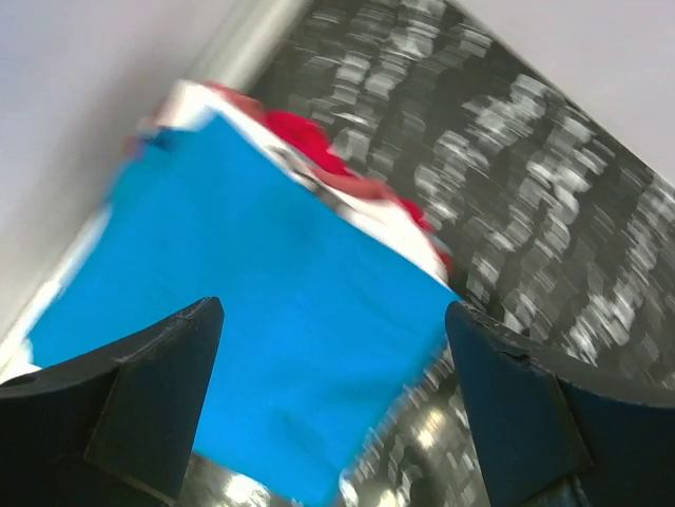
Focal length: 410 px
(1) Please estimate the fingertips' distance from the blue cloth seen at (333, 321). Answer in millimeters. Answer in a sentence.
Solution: Measured from the fingertips, the blue cloth seen at (333, 321) is 143 millimeters away.
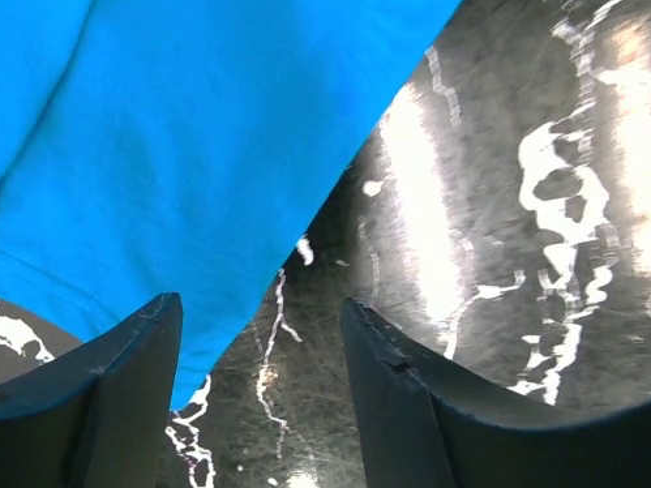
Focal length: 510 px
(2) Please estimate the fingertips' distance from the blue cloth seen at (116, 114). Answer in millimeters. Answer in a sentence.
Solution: Measured from the fingertips, the blue cloth seen at (116, 114) is 82 millimeters away.
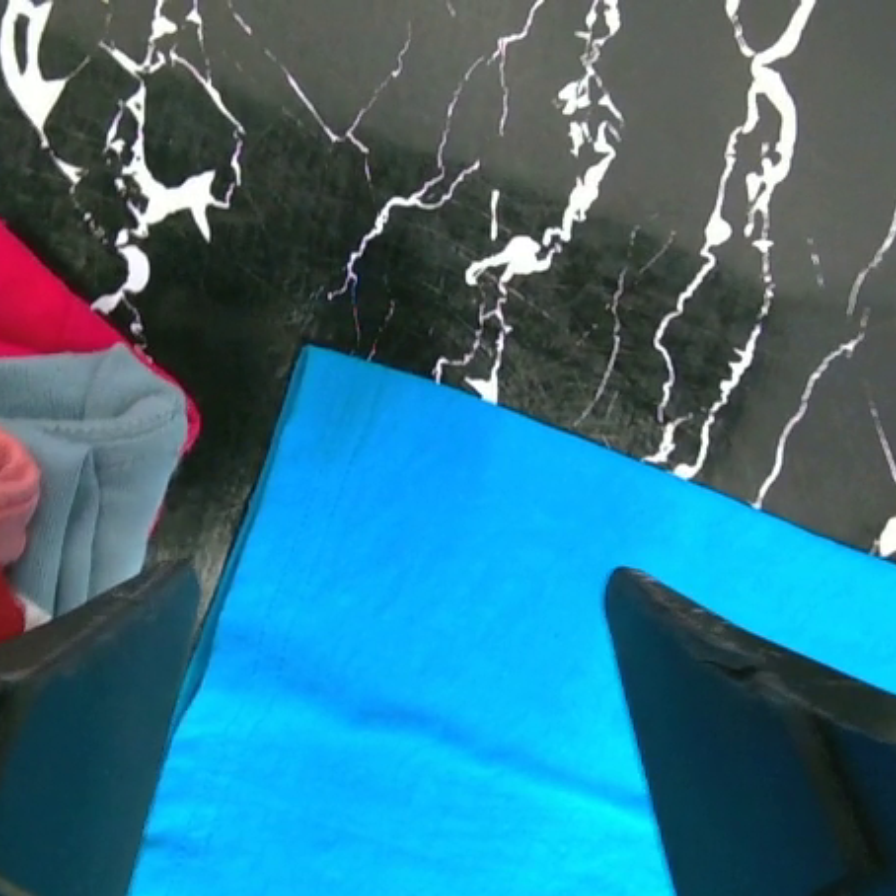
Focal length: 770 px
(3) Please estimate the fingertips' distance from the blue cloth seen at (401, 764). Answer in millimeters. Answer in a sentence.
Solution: Measured from the fingertips, the blue cloth seen at (401, 764) is 96 millimeters away.
